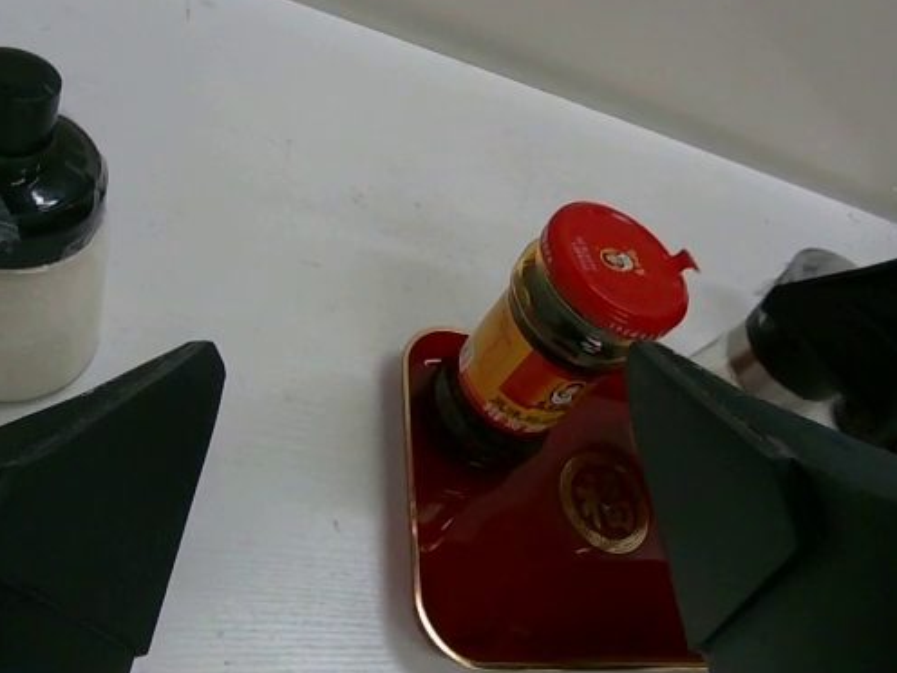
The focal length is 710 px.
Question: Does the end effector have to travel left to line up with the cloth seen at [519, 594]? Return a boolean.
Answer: not in view

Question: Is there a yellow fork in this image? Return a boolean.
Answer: false

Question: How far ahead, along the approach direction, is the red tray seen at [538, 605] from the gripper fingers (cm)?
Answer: around 0.7cm

